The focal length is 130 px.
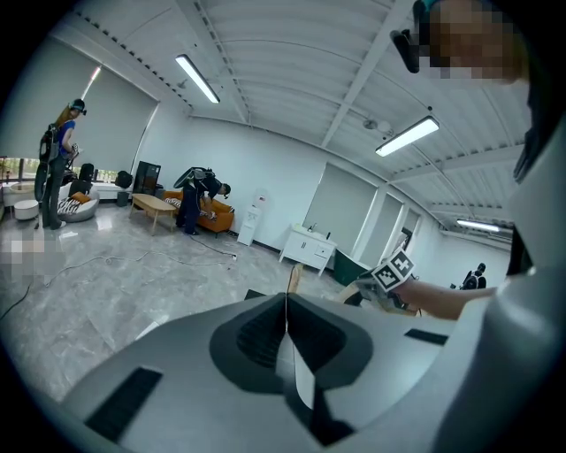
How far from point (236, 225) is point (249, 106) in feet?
8.99

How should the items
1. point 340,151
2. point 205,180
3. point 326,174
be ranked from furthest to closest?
1. point 326,174
2. point 340,151
3. point 205,180

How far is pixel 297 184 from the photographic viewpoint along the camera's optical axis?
299.7 cm

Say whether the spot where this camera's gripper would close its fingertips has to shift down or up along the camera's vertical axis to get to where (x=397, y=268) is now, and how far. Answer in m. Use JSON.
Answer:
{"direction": "down", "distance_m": 0.044}

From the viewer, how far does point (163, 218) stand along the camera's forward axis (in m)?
2.28

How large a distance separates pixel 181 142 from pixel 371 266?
21.011 ft

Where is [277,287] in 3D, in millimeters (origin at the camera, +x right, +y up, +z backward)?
(-88, -868, -1824)

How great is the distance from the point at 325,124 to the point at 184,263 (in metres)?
3.27

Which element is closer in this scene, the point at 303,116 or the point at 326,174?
the point at 303,116

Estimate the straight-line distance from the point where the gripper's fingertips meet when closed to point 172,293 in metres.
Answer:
1.51

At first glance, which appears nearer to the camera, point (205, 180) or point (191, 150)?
point (205, 180)

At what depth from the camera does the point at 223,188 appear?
228.3 centimetres

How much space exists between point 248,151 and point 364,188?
299.8 cm

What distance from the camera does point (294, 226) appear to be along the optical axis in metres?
2.96

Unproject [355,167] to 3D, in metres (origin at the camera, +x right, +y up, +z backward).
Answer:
(1.781, 1.482, -2.879)

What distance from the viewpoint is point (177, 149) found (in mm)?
2853

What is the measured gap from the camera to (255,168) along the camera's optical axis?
9.723 ft

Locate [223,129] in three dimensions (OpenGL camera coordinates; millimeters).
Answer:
(-1547, 2537, -2809)

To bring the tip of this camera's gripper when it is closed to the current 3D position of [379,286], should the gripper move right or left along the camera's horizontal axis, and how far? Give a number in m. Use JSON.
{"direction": "right", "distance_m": 0.255}

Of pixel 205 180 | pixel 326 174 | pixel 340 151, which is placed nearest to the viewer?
pixel 205 180

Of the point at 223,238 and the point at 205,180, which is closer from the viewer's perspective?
the point at 205,180

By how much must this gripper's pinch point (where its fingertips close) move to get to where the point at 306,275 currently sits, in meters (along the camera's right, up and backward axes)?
(0.452, -0.903, -2.449)

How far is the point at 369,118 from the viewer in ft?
4.19

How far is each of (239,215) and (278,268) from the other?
1608mm

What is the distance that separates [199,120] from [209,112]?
1.289 feet

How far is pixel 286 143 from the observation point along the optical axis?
2.86m

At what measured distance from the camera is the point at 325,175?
9.750 feet
